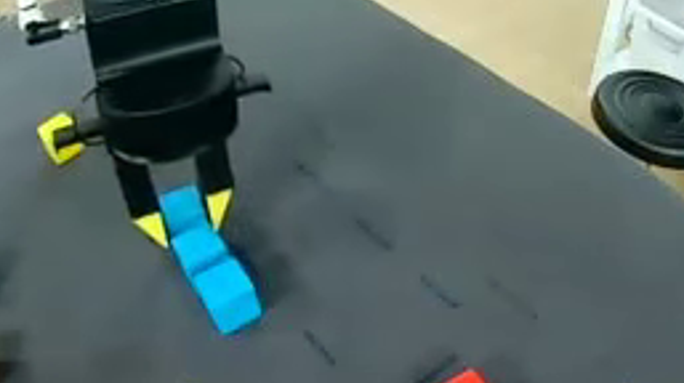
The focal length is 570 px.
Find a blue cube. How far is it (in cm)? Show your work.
Pixel: (224, 288)
Edges: (213, 267), (245, 326)
Size in pixels = √((245 - 213)² + (326 - 267)²) = 67 px
Real size ≈ 4.1 cm
Depth = focal length × real size / size in pixels = 570 × 4.1 / 67 = 34.9 cm
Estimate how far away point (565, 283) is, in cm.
37.2
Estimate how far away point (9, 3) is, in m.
2.506
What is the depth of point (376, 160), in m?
0.447
